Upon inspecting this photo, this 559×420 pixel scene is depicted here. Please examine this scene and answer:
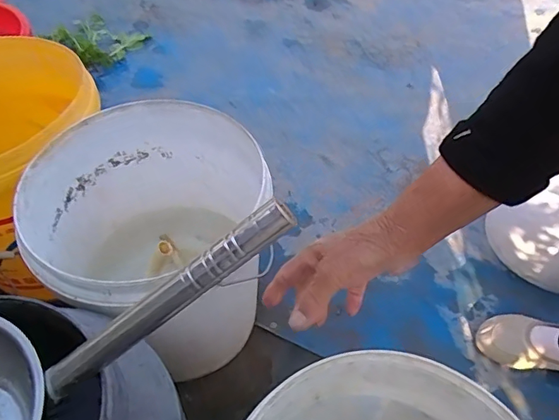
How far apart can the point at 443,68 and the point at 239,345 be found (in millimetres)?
1000

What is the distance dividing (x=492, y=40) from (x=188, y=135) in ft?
3.62

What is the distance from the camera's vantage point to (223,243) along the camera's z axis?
0.32 metres

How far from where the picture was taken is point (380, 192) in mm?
1054

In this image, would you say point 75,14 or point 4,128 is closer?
point 4,128

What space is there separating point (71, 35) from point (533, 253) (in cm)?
132.0

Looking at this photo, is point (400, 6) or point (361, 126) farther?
point (400, 6)

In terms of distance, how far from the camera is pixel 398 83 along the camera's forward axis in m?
1.34

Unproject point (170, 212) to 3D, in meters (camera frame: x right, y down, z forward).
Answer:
(-0.194, 0.004, 0.848)

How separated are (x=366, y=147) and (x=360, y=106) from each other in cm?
17.7

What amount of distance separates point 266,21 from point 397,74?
0.44 meters

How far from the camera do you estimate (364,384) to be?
514 mm

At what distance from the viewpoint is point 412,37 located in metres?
1.47

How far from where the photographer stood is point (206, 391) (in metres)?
0.80

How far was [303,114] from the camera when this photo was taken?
4.115 feet

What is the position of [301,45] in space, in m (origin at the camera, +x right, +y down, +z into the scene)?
(0.068, -0.504, 1.452)

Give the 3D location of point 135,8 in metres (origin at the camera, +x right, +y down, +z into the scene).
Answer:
(-0.468, -0.654, 1.548)

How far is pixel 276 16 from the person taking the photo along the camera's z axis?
1511 millimetres

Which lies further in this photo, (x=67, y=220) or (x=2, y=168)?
(x=67, y=220)

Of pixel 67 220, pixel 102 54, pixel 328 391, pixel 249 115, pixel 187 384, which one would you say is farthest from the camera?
pixel 102 54

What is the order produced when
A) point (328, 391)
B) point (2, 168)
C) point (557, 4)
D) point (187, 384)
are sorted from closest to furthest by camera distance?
point (328, 391), point (2, 168), point (187, 384), point (557, 4)

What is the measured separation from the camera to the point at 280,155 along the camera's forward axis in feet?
3.71

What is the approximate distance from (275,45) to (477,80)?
59.6 centimetres
